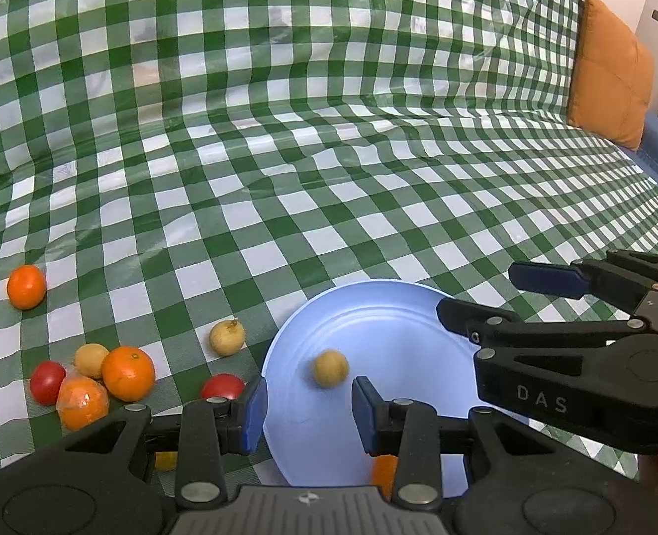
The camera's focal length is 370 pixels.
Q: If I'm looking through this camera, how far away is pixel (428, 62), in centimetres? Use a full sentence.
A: Pixel (428, 62) is at a depth of 57.3 cm.
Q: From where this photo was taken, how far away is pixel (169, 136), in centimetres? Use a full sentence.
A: Seen from the camera, pixel (169, 136) lies at a depth of 42.8 cm.
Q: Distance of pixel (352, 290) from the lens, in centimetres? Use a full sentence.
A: The distance from the camera to pixel (352, 290) is 29.0 cm.
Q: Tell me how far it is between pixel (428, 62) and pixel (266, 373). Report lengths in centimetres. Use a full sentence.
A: A string stretched from pixel (428, 62) to pixel (266, 373) would measure 59.8 cm.
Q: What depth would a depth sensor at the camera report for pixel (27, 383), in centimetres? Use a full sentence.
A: Looking through the camera, pixel (27, 383) is about 20.3 cm away.
